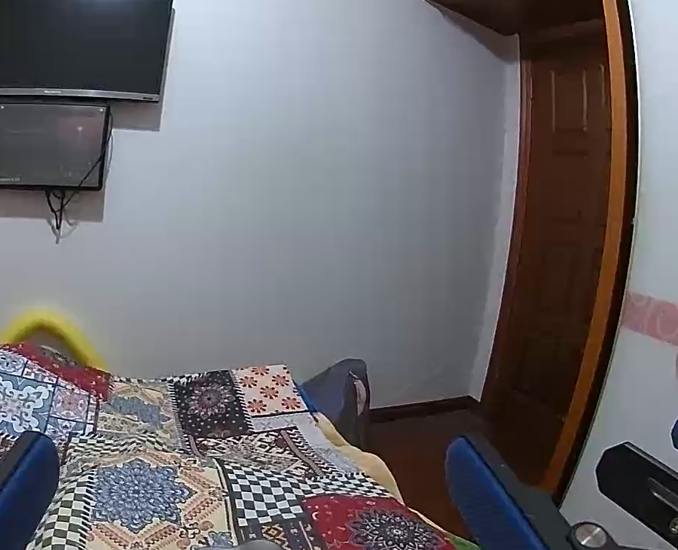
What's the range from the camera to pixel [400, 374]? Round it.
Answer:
Maybe 2.2 meters.
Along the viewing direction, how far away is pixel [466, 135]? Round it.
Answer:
2.1 meters, roughly.
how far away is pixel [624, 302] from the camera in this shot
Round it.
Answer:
About 1.1 meters.
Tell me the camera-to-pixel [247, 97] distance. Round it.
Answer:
Looks like 1.6 meters.
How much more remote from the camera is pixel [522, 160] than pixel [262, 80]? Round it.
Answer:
0.6 meters more distance.
